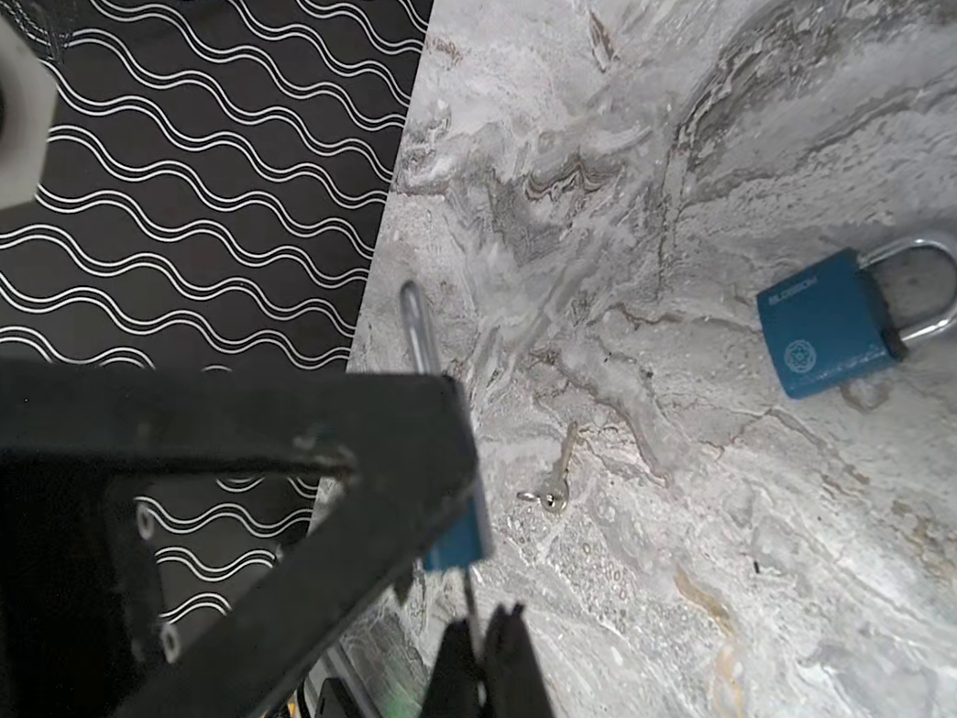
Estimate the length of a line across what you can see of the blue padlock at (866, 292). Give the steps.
Actual span: about 3.6 cm
Endpoints: (851, 250), (892, 364)
Apparent span = sqrt((892 - 851)^2 + (364 - 250)^2) = 121 px
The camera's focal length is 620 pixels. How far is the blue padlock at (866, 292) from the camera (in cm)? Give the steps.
Distance = focal length * actual span / apparent span = 620 * 3.6 / 121 = 18.4 cm
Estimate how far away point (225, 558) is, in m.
0.607
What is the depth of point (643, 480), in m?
0.261
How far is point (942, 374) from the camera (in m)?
0.179
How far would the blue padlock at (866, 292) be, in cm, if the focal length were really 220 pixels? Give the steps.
Distance = focal length * actual span / apparent span = 220 * 3.6 / 121 = 6.5 cm
